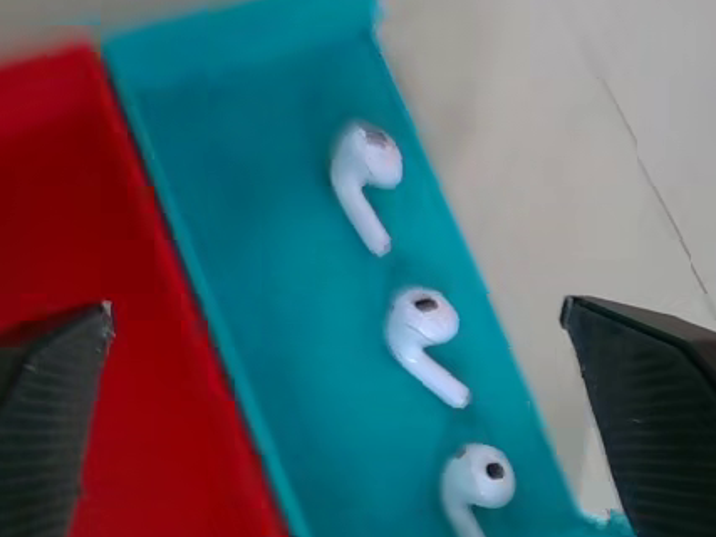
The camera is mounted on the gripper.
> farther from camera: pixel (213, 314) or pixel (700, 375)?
Pixel (213, 314).
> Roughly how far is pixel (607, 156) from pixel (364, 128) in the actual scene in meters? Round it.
0.09 metres.
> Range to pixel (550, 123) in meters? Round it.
0.23 metres.
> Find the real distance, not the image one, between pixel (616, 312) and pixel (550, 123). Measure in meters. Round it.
0.15 metres.
